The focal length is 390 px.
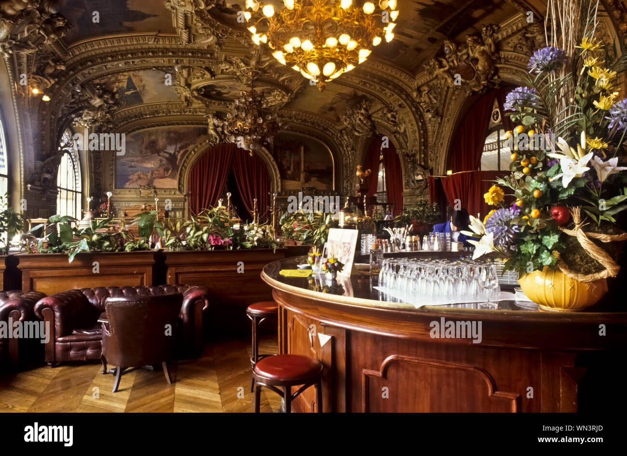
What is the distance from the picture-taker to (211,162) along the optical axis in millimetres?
15062

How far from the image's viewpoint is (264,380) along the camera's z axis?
2.02 meters

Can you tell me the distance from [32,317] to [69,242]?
100 centimetres

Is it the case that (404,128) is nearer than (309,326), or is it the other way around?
(309,326)

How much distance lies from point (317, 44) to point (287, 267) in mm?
2554

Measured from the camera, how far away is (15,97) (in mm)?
8430

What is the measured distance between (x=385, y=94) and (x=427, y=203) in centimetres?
318

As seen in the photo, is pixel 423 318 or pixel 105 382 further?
pixel 105 382

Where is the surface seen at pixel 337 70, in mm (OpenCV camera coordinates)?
(284, -1838, 4500)

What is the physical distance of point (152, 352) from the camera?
3516 millimetres

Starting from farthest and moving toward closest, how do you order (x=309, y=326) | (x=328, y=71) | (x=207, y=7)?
(x=207, y=7) → (x=328, y=71) → (x=309, y=326)

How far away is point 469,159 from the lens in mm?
8984

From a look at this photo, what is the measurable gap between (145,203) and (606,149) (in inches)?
583

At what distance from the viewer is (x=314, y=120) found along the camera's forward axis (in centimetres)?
1459

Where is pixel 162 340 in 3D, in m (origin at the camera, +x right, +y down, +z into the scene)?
(-1.39, 1.03, 3.54)

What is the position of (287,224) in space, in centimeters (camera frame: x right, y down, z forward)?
(-43, -6, 649)

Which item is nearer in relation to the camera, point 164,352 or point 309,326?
point 309,326

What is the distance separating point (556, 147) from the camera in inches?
64.1

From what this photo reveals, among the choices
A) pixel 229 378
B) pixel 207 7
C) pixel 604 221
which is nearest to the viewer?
pixel 604 221

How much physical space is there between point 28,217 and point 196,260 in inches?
250

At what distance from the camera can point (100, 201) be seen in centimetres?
1393

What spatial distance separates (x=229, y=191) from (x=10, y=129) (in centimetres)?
809

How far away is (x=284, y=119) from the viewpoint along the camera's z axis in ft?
47.1
